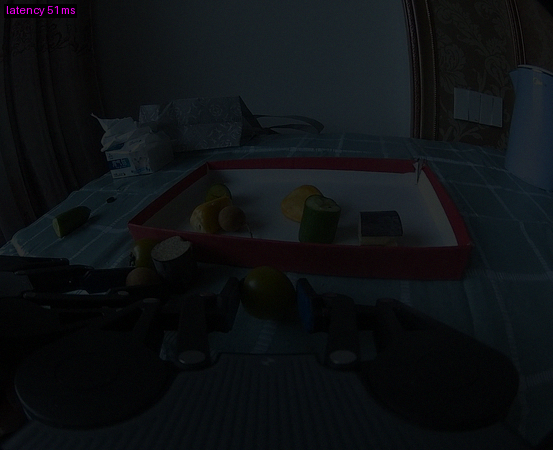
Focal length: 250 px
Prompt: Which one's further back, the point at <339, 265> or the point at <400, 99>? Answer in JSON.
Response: {"answer": "point at <400, 99>"}

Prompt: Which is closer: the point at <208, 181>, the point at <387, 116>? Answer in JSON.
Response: {"answer": "point at <208, 181>"}

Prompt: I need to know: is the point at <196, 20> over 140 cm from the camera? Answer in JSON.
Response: {"answer": false}

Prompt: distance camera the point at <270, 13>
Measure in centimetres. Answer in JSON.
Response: {"answer_cm": 61.3}

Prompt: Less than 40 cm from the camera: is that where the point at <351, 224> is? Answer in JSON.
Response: {"answer": true}

